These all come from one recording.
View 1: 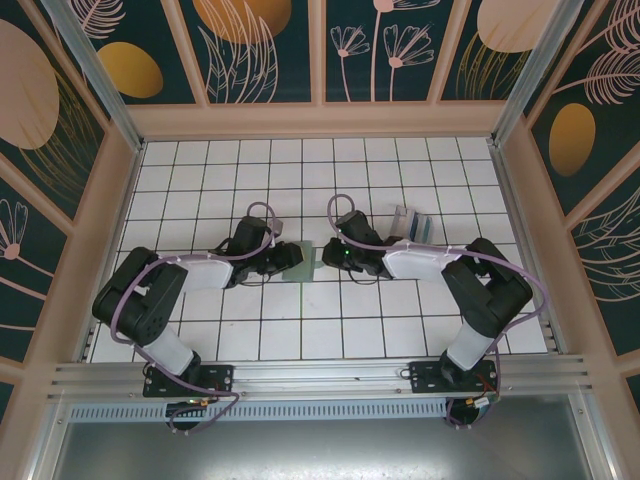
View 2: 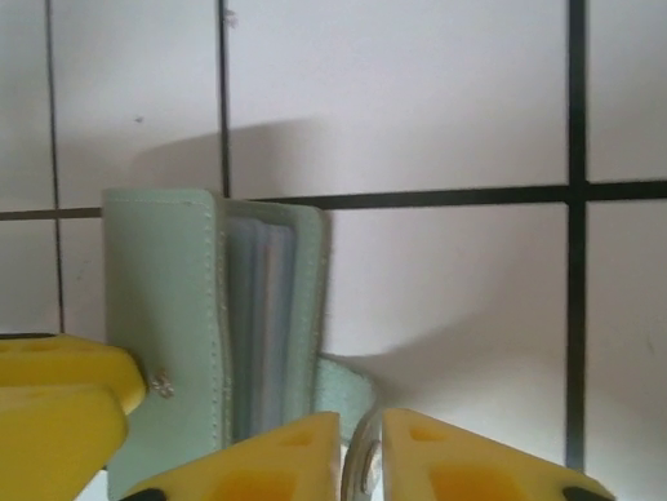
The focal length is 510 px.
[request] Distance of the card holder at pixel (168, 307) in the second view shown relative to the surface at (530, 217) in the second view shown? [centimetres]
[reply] 9.3cm
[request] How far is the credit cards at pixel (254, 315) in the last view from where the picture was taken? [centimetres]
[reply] 14.0cm
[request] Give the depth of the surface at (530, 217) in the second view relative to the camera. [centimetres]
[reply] 10.7cm
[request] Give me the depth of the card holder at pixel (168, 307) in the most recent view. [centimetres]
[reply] 13.6cm
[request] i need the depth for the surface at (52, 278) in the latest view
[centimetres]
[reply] 21.9cm
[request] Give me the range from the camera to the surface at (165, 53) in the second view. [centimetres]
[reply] 17.0cm
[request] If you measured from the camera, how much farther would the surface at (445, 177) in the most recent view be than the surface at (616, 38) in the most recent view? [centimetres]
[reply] 2.1cm
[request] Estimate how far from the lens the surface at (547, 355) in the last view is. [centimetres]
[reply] 10.7cm
